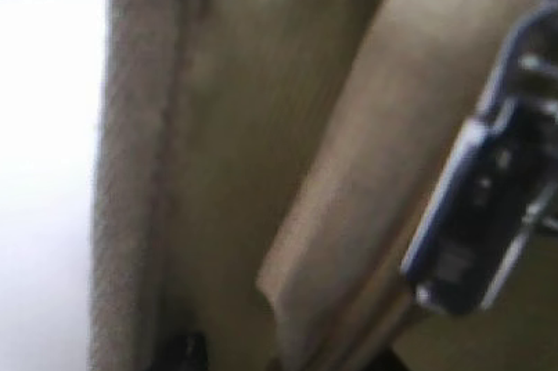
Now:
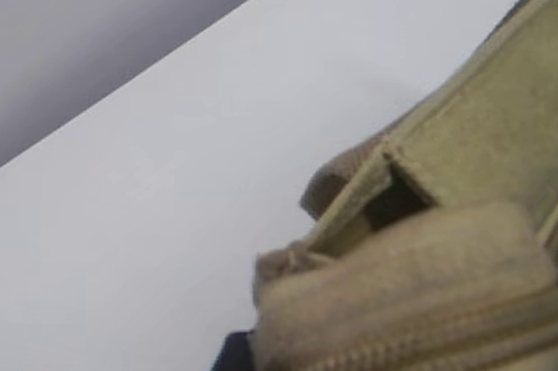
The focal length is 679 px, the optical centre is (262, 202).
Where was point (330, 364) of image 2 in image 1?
moved
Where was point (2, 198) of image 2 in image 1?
out of view
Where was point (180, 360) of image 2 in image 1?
out of view
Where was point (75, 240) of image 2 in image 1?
out of view
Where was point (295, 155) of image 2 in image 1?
hidden
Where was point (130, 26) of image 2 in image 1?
out of view
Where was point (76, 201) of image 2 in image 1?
out of view
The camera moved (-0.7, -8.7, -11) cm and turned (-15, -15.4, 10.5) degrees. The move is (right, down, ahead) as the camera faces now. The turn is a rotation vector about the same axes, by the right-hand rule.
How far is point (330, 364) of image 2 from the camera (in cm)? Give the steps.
In image 1: it moved, so can't triangulate
Depth ≈ 9.1 cm
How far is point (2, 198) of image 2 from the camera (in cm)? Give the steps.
In image 1: out of view, so can't triangulate
Depth ≈ 41.0 cm
